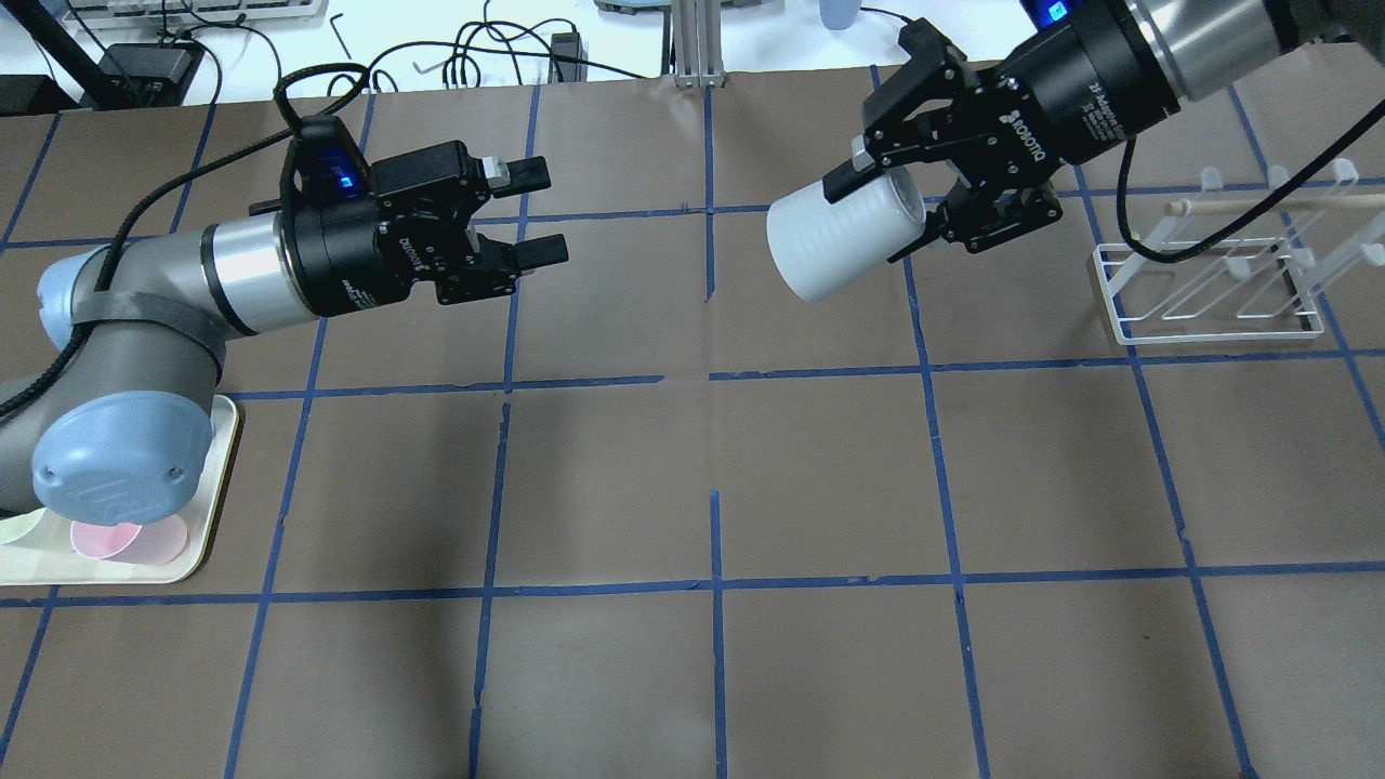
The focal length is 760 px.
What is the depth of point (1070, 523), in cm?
79.5
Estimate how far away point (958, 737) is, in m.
0.71
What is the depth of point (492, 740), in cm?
73.8
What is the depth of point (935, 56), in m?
0.40
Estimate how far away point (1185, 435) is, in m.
0.83
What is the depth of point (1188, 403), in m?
0.84
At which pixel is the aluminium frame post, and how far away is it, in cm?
(697, 24), 96.8 cm
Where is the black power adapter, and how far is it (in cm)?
(569, 44), 121.7 cm
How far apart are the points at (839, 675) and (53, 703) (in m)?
0.80
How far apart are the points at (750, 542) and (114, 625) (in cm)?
68.0
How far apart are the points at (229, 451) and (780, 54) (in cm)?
95.7
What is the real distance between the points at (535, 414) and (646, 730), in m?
0.36
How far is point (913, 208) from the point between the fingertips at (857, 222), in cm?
3.6
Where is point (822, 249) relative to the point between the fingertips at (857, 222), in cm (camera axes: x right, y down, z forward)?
-2.6, 2.1, -2.0
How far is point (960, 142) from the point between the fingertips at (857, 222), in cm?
8.8
